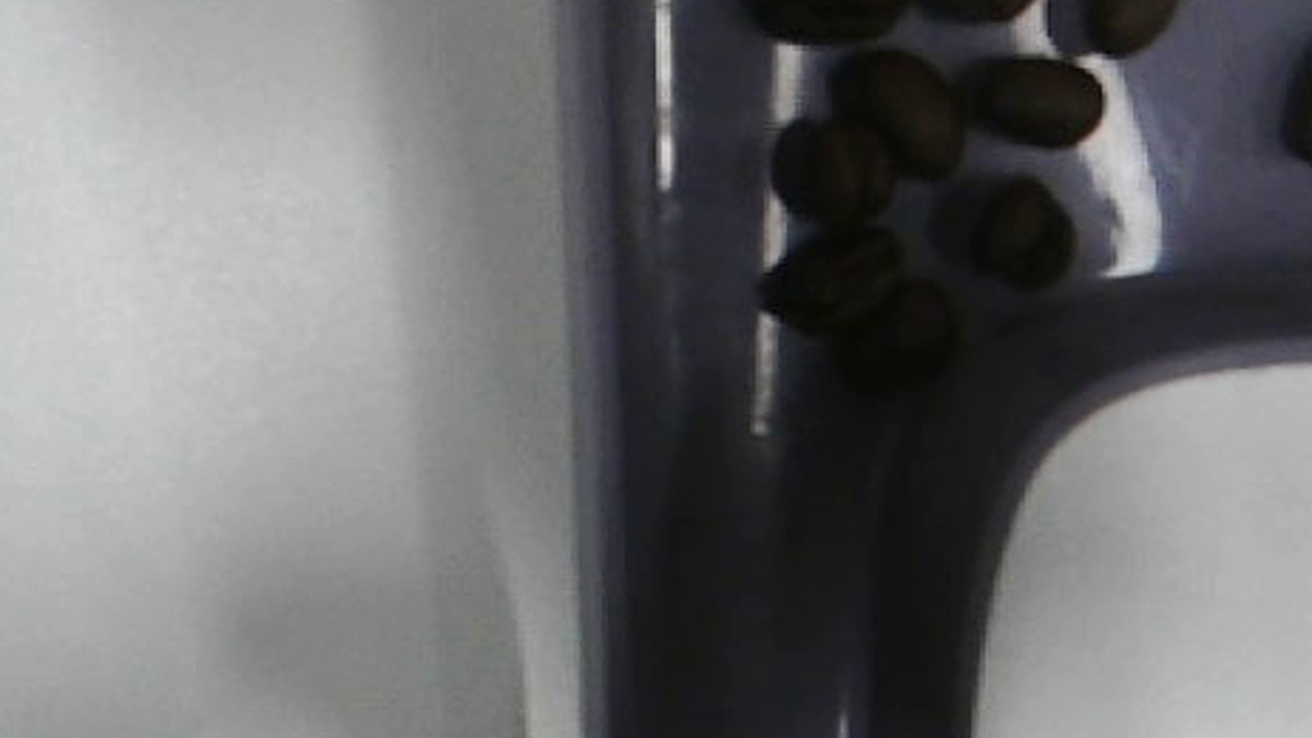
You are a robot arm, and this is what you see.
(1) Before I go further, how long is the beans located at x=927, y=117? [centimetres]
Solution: About 1.2 cm.
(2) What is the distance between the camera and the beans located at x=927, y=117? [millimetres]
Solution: About 114 mm.
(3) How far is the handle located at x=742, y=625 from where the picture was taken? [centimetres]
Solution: About 12.7 cm.
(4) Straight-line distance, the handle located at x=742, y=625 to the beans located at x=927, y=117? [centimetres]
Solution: About 4.7 cm.
